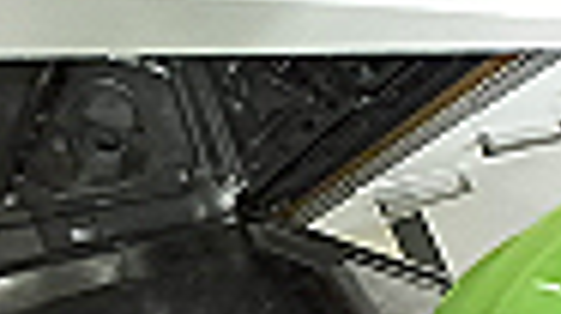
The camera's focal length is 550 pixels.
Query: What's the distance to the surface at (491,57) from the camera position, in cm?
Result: 57.6 cm
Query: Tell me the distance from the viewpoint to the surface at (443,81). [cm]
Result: 62.5 cm
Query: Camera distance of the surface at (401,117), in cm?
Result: 68.6 cm
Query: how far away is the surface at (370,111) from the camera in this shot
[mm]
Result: 714 mm
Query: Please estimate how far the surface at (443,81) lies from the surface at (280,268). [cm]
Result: 34.3 cm
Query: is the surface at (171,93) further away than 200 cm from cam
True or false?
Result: False
